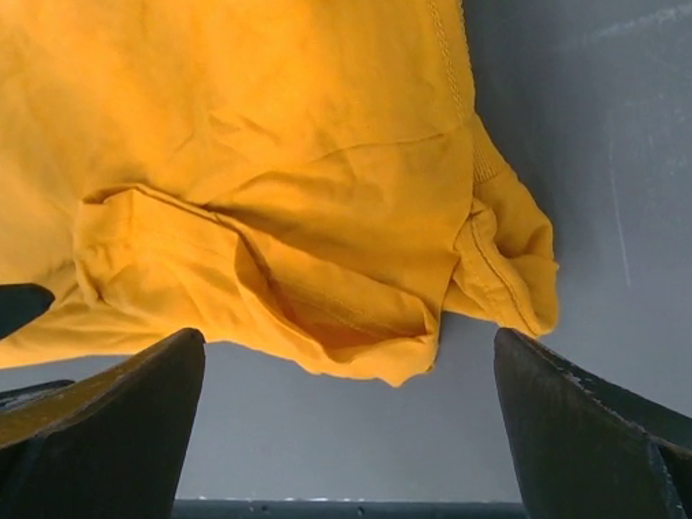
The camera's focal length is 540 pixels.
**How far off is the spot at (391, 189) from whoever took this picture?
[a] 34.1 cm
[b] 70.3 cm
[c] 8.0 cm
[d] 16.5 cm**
d

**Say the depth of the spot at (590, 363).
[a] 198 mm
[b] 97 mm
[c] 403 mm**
a

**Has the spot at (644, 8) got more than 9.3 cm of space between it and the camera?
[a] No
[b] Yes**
b

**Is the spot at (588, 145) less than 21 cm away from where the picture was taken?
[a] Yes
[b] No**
a

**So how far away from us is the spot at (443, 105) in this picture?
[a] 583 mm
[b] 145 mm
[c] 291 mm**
b

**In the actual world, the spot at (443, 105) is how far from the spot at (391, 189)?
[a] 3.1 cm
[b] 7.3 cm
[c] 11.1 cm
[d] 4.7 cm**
a

